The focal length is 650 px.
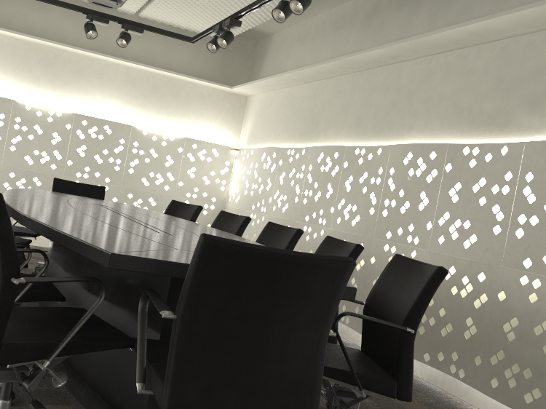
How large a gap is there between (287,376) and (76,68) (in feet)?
18.5

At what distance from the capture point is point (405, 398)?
2.08 metres

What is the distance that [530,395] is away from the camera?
3.17 m

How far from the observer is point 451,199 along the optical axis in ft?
12.5

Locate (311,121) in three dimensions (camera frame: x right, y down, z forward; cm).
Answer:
(34, -74, 578)

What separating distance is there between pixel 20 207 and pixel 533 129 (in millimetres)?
2567

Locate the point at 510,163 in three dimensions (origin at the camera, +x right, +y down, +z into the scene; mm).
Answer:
(1243, -215, 3459)

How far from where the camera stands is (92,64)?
662 centimetres

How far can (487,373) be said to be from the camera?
3335 mm

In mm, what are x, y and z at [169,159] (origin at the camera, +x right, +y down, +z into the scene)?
(-1129, -498, 7025)

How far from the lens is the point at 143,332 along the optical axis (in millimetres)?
1716

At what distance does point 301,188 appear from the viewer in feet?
18.3

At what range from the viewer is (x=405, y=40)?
414 centimetres

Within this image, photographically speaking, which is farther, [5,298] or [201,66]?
[201,66]

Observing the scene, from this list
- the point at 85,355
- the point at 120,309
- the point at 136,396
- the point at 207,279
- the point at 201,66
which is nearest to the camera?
the point at 207,279

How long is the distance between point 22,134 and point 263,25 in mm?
2677

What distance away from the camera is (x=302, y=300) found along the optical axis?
160 centimetres

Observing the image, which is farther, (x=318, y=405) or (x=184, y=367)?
(x=318, y=405)

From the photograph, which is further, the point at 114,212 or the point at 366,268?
the point at 366,268

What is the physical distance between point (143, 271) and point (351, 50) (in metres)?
4.09

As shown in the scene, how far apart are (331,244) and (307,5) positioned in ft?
4.28

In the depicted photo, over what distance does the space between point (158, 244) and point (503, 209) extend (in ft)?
6.81

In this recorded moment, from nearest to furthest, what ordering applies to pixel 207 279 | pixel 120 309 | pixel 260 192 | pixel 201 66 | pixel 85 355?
1. pixel 207 279
2. pixel 120 309
3. pixel 85 355
4. pixel 260 192
5. pixel 201 66
